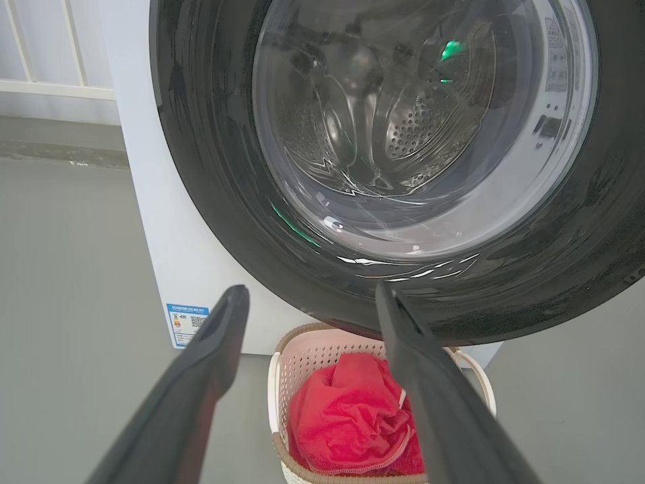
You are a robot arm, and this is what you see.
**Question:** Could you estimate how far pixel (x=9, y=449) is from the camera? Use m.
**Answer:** 0.430m

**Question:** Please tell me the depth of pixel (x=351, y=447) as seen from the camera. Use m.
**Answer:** 0.371m

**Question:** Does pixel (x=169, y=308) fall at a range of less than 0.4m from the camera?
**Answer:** nope

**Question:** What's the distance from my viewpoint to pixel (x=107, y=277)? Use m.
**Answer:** 0.699m

